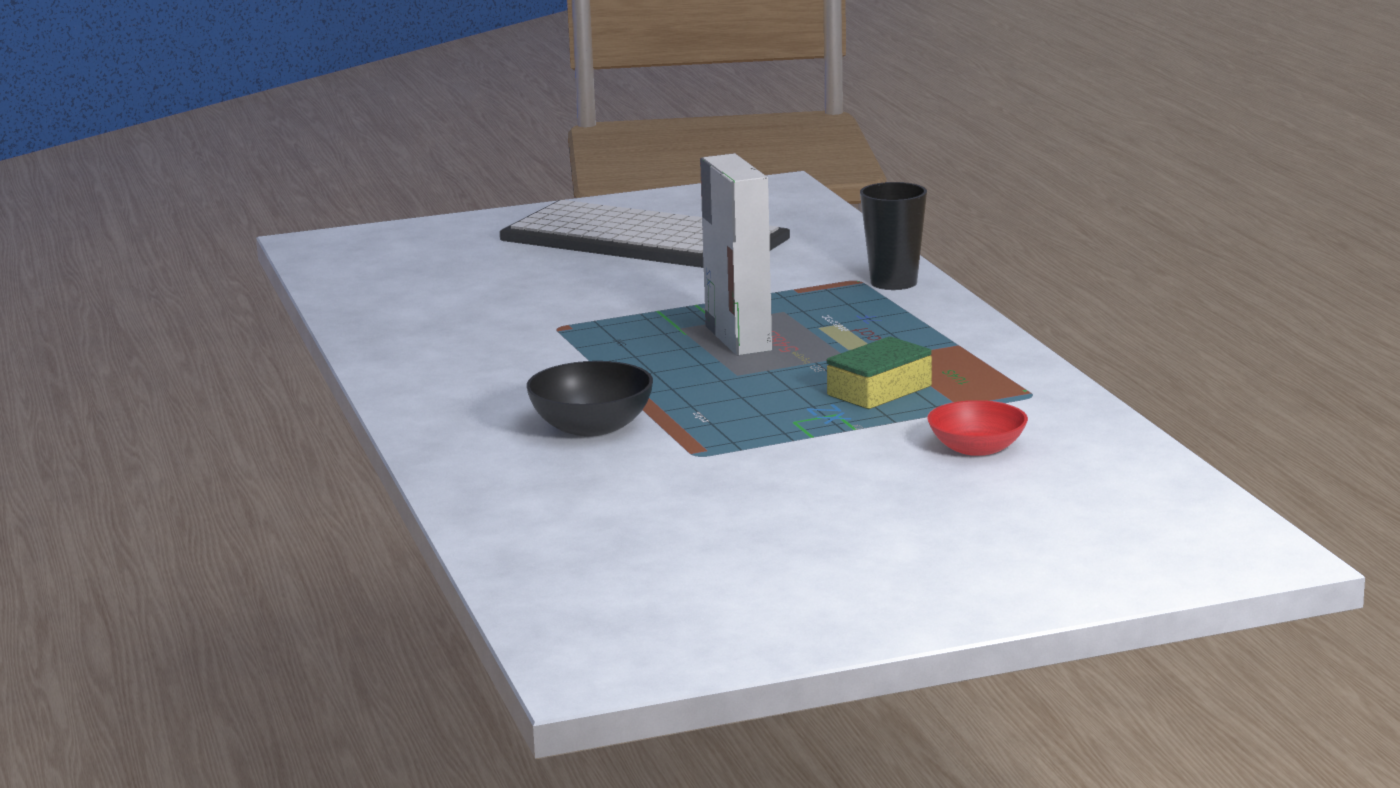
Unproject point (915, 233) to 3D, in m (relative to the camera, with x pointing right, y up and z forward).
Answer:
(0.224, 0.167, 2.688)

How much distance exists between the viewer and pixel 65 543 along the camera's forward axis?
144.14 inches

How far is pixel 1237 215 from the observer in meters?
4.96

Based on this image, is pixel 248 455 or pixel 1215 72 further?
pixel 1215 72

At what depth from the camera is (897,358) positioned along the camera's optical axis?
7.878 feet

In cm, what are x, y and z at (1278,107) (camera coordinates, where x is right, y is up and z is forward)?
(127.9, 63.3, 570.5)

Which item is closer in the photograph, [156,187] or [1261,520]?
[1261,520]

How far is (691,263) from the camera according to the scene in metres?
2.80

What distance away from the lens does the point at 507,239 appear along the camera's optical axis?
2.91 m

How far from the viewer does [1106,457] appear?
2.26 meters

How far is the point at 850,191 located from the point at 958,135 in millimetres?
2026

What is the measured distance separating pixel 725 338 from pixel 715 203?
0.445ft

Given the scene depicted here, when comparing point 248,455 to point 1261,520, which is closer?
point 1261,520

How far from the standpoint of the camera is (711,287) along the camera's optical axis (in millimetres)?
2578

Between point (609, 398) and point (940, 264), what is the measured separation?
2403mm

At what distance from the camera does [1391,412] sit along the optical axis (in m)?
3.97

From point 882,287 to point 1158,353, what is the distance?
164.0 cm
